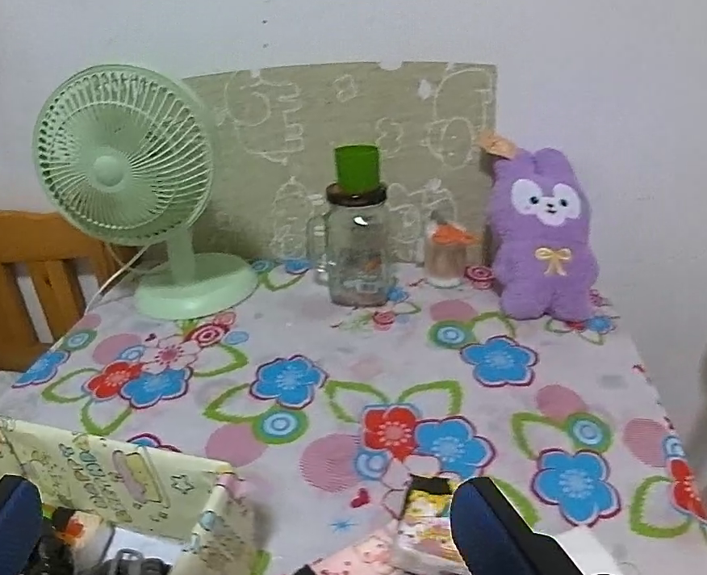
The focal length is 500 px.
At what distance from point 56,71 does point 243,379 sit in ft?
1.91

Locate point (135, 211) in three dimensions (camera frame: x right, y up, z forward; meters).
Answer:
(-0.229, 0.086, 0.492)

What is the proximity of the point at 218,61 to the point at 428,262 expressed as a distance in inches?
15.44

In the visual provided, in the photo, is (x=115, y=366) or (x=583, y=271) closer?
(x=115, y=366)

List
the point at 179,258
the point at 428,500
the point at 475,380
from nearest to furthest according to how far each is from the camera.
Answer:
the point at 428,500 → the point at 475,380 → the point at 179,258

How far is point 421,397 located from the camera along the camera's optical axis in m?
0.45

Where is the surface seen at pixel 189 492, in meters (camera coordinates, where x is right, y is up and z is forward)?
(-0.092, -0.118, 0.258)

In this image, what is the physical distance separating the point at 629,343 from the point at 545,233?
16.3 cm

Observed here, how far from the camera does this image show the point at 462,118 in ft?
2.06

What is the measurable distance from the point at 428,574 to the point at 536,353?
0.30m

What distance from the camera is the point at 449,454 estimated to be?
0.39m

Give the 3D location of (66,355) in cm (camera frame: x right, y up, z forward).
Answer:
(-34.1, -7.8, 52.0)

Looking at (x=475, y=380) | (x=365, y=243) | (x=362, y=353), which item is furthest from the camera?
(x=365, y=243)

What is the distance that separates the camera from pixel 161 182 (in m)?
0.48

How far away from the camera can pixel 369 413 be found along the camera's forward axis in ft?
1.42

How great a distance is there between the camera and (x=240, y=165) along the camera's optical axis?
2.261ft

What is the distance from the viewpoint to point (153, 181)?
475mm

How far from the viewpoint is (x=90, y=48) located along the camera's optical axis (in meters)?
0.61

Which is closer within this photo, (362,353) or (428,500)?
(428,500)

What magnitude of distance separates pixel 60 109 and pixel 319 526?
474mm

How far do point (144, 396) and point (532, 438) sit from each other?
14.58 inches

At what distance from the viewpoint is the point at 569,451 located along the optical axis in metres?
0.38

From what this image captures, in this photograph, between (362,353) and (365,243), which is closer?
(362,353)
